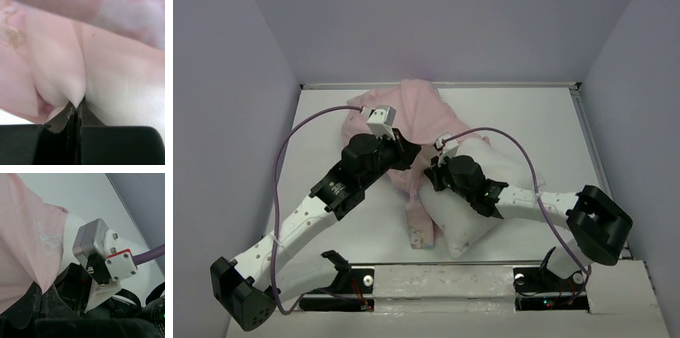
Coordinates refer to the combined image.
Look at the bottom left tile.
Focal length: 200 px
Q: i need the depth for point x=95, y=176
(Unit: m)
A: 0.732 m or so.
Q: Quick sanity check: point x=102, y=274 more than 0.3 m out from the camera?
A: No.
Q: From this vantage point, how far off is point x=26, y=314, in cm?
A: Around 8.0 cm.
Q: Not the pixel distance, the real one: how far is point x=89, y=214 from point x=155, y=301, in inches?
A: Roughly 18.8 in.
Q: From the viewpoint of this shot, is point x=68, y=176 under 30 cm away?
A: No.
